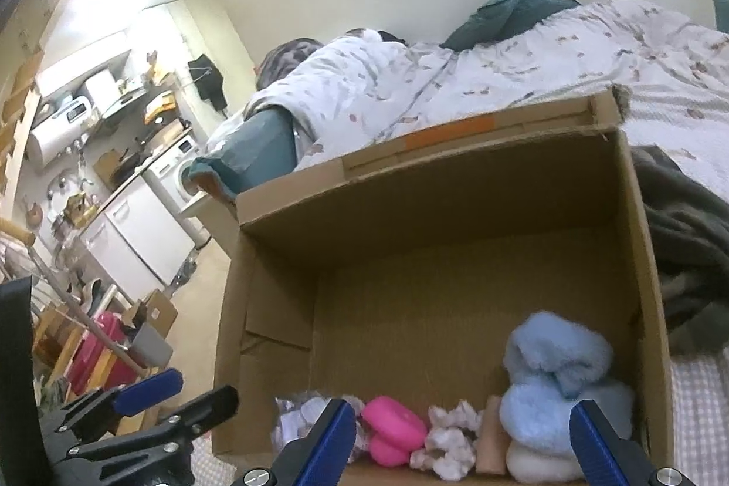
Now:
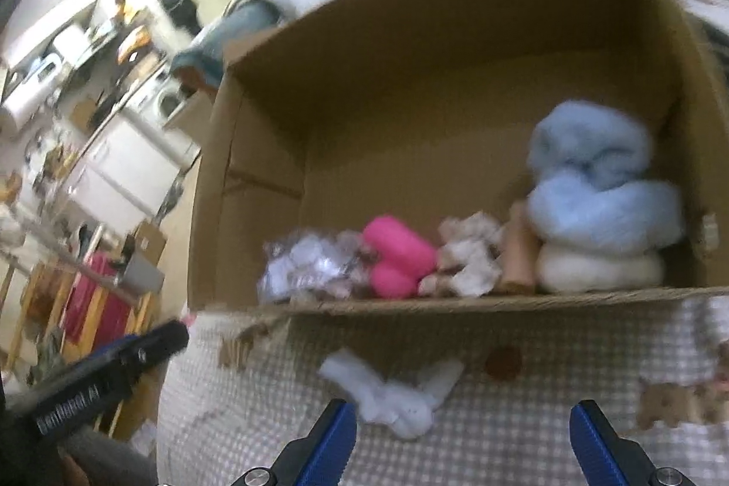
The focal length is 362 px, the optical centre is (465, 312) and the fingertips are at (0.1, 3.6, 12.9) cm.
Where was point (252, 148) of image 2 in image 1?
[265, 308]
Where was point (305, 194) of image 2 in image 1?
[313, 349]
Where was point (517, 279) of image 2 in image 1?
[488, 470]
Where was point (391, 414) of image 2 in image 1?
out of view
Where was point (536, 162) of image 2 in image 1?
[510, 366]
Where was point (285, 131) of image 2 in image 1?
[295, 287]
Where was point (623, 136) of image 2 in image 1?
[583, 353]
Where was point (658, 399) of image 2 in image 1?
out of view
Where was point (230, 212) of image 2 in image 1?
[247, 370]
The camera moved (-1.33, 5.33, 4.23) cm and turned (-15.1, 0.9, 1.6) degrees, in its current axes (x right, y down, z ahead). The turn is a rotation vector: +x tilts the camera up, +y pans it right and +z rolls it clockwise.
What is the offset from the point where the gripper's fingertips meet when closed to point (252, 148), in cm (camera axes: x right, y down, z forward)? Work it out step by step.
In image 1: (265, 308)
Lens distortion: too large to triangulate
Estimated depth ≈ 21.3 cm
Right of the camera ≈ -15.7 cm
Down from the camera ≈ -12.1 cm
From the fingertips = (right, down, depth) − fingertips = (-15.7, -12.1, 21.3) − (0.1, 3.6, 12.9) = (-15.8, -15.7, 8.4) cm
Between the fingers? no
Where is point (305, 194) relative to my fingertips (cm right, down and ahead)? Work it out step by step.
In image 1: (313, 349)
Lens distortion: too large to triangulate
Estimated depth ≈ 26.9 cm
Right of the camera ≈ -13.3 cm
Down from the camera ≈ -9.8 cm
From the fingertips = (right, down, depth) − fingertips = (-13.3, -9.8, 26.9) − (0.1, 3.6, 12.9) = (-13.4, -13.4, 14.0) cm
Between the fingers? no
